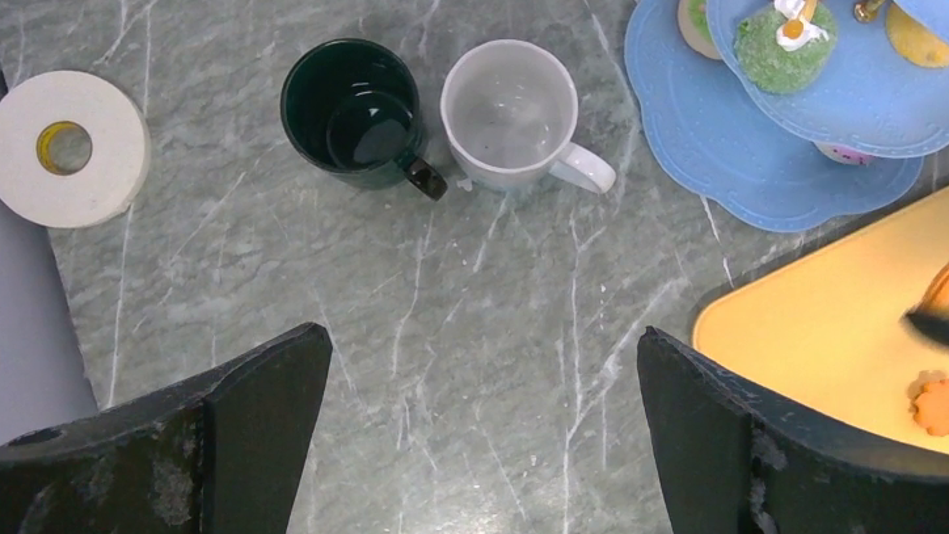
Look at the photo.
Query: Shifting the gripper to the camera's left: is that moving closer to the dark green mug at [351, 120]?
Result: yes
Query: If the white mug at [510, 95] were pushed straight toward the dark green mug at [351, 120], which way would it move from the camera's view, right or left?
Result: left
